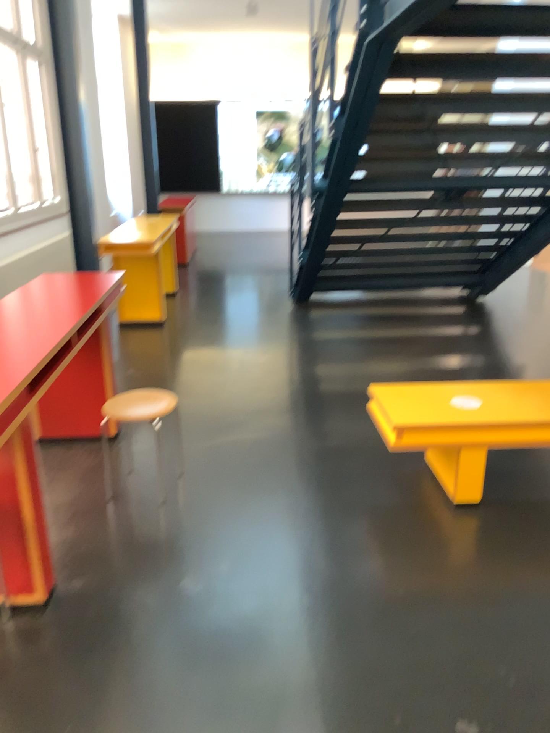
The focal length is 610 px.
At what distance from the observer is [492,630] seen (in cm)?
211

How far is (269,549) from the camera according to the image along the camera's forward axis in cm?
257

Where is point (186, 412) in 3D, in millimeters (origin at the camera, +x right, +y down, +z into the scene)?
(-577, 355, 3988)

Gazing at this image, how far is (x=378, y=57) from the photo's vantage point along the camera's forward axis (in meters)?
3.04

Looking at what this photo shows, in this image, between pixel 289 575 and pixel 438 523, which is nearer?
pixel 289 575

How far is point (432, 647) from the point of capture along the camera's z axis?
205 centimetres

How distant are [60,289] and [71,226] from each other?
4.58ft

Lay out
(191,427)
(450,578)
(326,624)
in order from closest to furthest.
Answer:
(326,624) → (450,578) → (191,427)

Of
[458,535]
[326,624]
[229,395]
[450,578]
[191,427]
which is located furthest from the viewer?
[229,395]

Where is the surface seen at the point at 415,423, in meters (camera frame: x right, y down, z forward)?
(0.64, 0.29, 2.72)

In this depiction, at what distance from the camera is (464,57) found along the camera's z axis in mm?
3359

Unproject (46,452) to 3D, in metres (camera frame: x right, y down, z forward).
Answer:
(-1.29, 0.53, 3.43)

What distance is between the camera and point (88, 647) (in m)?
2.05

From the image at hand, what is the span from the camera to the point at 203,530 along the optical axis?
8.90 ft

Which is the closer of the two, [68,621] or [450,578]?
[68,621]

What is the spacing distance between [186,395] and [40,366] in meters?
2.12

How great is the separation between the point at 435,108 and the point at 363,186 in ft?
3.27

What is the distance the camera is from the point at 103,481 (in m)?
3.12

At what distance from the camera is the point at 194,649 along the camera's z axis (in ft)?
6.68

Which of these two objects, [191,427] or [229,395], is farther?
[229,395]

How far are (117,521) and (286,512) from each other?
0.78 meters

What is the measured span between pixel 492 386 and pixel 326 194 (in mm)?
2082

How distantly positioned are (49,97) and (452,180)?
2998mm
